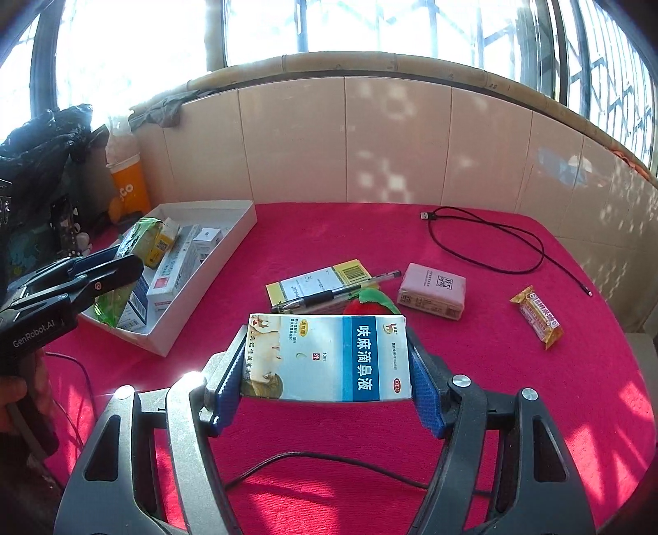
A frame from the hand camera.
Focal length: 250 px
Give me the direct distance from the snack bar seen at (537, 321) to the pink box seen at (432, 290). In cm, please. Around 14.4 centimetres, point to point.
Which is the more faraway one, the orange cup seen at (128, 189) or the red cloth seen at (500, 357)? The orange cup is farther.
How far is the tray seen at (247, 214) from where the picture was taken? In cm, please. That's 40.1 centimetres.
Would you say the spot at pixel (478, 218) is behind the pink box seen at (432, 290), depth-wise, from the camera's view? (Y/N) Y
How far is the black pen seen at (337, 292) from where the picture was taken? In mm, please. About 262 millimetres.
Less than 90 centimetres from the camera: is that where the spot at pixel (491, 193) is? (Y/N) Y
